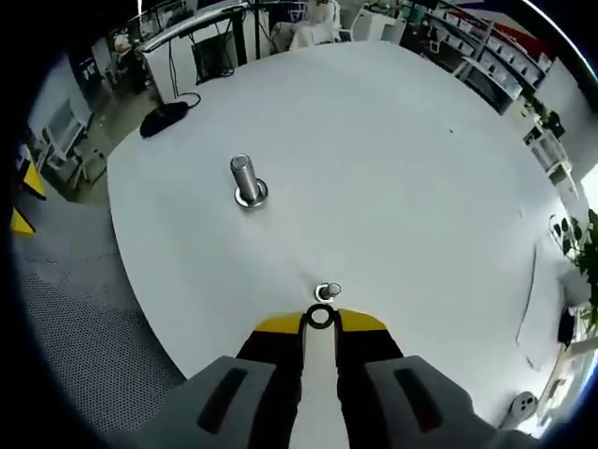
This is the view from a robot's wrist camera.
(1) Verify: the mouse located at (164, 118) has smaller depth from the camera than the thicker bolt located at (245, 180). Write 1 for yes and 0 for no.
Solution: 0
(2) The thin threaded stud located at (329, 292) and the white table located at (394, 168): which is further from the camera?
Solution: the white table
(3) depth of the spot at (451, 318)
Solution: 16.6 cm
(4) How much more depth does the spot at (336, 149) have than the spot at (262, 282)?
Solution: 6.6 cm
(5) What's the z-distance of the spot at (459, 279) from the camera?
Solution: 18.4 cm
